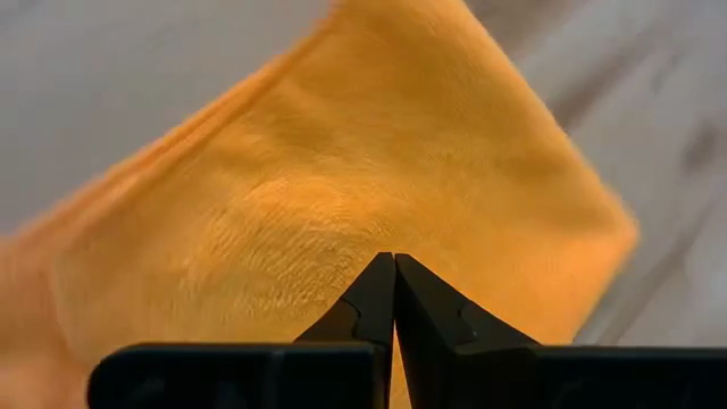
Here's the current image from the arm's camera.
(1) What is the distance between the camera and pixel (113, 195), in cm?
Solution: 12.7
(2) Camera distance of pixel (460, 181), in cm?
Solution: 16.4
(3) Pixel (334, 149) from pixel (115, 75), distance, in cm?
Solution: 8.3
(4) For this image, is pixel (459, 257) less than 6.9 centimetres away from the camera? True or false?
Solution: False
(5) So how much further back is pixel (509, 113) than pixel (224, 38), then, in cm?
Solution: 2.7
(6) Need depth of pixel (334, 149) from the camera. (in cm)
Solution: 15.1
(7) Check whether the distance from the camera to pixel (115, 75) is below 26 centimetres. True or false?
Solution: True
